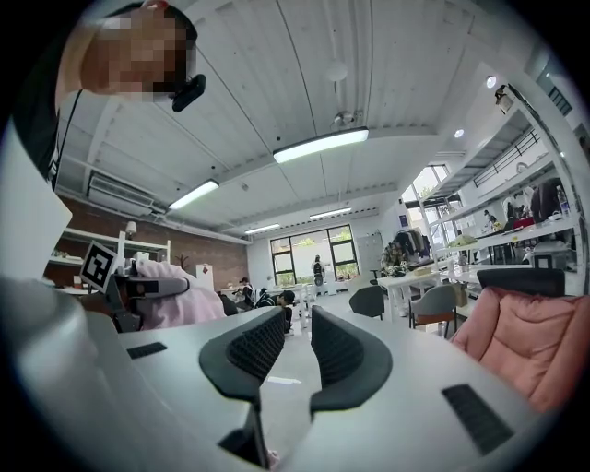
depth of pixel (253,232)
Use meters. about 4.932 meters
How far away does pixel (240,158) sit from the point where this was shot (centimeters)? about 220.7 centimeters
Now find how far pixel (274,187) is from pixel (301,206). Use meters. about 1.180 meters
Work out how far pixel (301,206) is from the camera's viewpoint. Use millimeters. about 4149 millimeters
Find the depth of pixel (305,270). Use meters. about 4.845 meters
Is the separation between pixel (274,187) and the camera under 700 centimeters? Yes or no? yes
